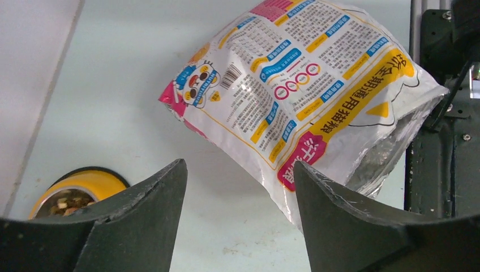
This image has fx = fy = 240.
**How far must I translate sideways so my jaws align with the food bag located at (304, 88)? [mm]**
About 80 mm right, I think.

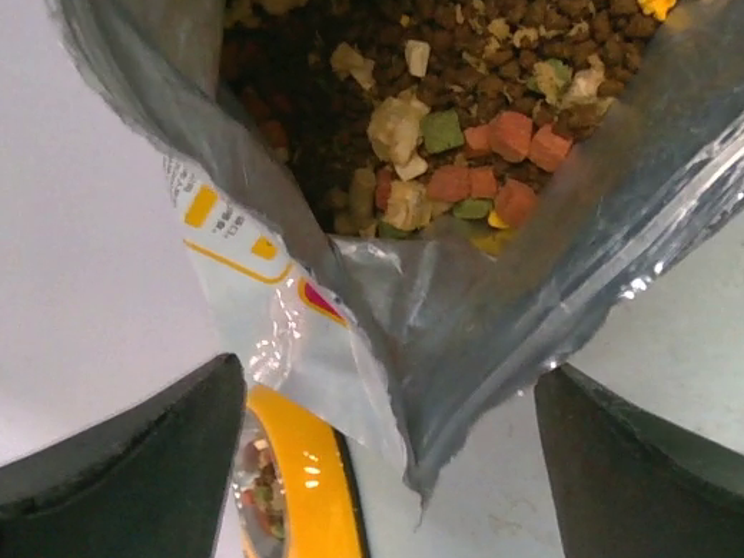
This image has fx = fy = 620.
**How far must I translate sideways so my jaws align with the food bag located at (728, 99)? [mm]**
About 75 mm right, I think.

